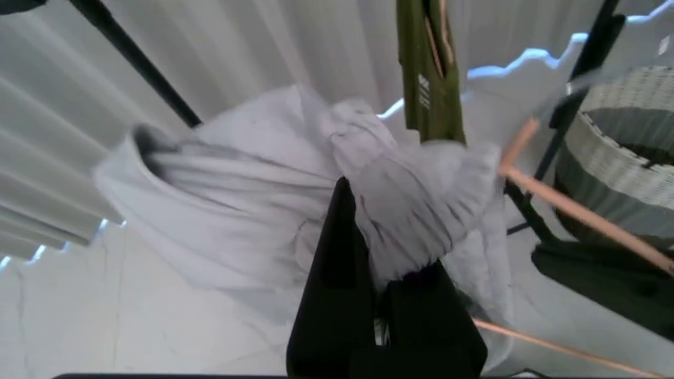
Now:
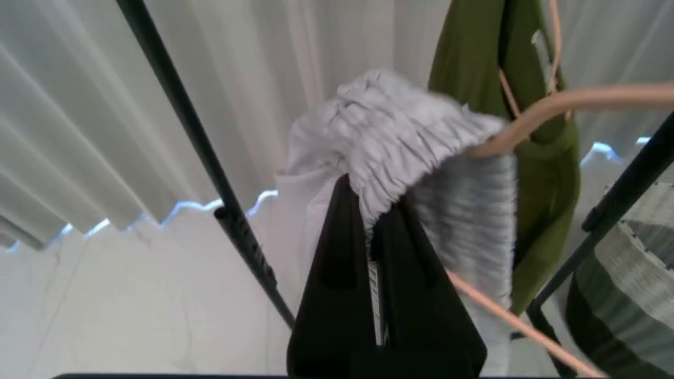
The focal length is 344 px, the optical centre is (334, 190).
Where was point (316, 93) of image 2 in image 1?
[290, 49]
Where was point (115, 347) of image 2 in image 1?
[176, 309]
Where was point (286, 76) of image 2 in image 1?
[259, 40]
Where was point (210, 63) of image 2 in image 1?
[185, 45]
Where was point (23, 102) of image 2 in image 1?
[33, 121]
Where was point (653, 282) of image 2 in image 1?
[612, 161]
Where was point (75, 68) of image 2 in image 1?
[67, 80]
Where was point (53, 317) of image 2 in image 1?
[118, 296]
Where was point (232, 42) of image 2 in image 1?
[199, 20]
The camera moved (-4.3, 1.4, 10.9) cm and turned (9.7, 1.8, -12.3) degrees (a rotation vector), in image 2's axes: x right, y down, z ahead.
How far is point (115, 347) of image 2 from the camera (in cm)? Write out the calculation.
Same point in image 1: (176, 309)
Lens distortion: small
Corrected for the turn = (176, 309) rotated by (-9.7, -1.8, 12.3) degrees = (121, 339)
Disparity in y = 339 - 347 = -8 px, too small to triangulate
Depth by eye ≈ 113.6 cm
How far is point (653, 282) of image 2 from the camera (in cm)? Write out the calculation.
Same point in image 1: (612, 161)
Lens distortion: small
Corrected for the turn = (612, 161) rotated by (-9.7, -1.8, 12.3) degrees = (592, 277)
Disparity in x = 592 - 653 = -61 px
Pixels from centre = 592 - 334 = 258 px
Depth = (focal length · move right - pixels from centre · move ahead) / disparity = (344 · (-4.3) - 258 · 10.9) / (-61) = (-1479.2 - 2812.2) / (-61) = -4291.4 / (-61) = 70.4 cm
